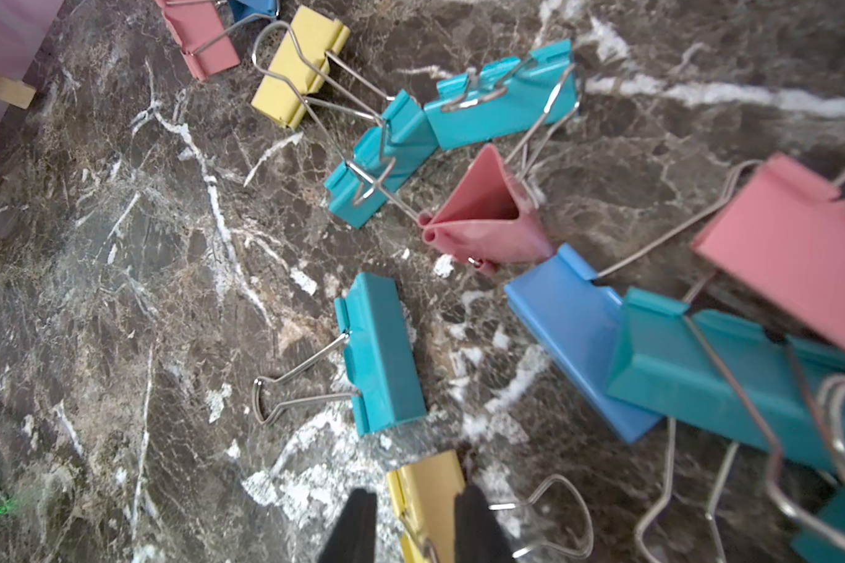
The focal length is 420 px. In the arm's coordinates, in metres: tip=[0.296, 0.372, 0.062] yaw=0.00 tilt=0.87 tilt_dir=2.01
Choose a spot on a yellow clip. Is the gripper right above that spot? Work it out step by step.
Yellow clip: pixel (425, 470)
Where the gripper would land: (476, 482)
Gap right in the picture ≈ -0.010 m
Gap up in the picture ≈ 0.004 m
Picture right, in the arm's axes = (cos(yaw), sin(yaw)) = (cos(0.00), sin(0.00)) = (1.000, 0.000)
Picture up, in the arm's axes = (-sin(yaw), cos(yaw)) = (0.000, 1.000)
Move = gap right × picture right + gap up × picture up = -0.010 × (1.000, 0.000) + 0.004 × (0.000, 1.000) = (-0.010, 0.004) m
New position = tip + move = (0.296, 0.372) + (-0.010, 0.004) = (0.286, 0.376) m
Length of the move = √((-0.010)² + 0.004²) = 0.011 m
Lined up (within 0.02 m)? 0.011 < 0.02, so yes
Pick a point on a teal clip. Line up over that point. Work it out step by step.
Teal clip: pixel (385, 352)
Where the gripper would land: (476, 482)
Gap right in the picture ≈ -0.025 m
Gap up in the picture ≈ 0.038 m
Picture right, in the arm's axes = (cos(yaw), sin(yaw)) = (cos(0.00), sin(0.00)) = (1.000, 0.000)
Picture up, in the arm's axes = (-sin(yaw), cos(yaw)) = (0.000, 1.000)
Move = gap right × picture right + gap up × picture up = -0.025 × (1.000, 0.000) + 0.038 × (0.000, 1.000) = (-0.025, 0.038) m
New position = tip + move = (0.296, 0.372) + (-0.025, 0.038) = (0.271, 0.410) m
Length of the move = √((-0.025)² + 0.038²) = 0.045 m
Lined up before moving (within 0.02 m)? 0.045 ≥ 0.02, so no
